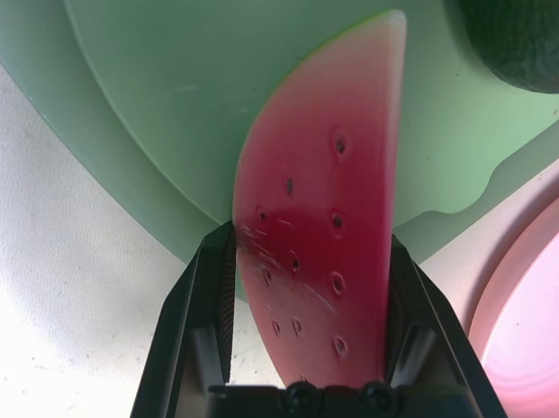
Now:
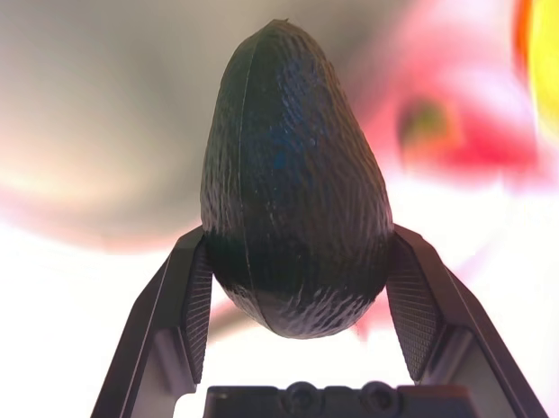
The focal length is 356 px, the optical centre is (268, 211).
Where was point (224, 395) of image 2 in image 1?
on the gripper
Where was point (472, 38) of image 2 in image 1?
out of view
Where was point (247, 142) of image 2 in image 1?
moved
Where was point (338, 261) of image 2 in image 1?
moved
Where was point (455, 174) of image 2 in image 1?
out of view
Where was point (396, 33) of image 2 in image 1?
out of view
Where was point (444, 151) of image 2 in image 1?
out of view
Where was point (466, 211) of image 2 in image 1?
out of view
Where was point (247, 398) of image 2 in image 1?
on the gripper
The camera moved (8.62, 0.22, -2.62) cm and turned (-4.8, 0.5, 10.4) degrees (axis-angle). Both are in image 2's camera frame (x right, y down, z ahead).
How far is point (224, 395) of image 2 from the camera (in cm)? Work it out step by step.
In image 1: it moves with the camera, so can't triangulate
Estimated depth ≈ 6.8 cm
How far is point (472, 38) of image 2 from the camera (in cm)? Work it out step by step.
In image 1: out of view, so can't triangulate
Estimated depth ≈ 21.5 cm
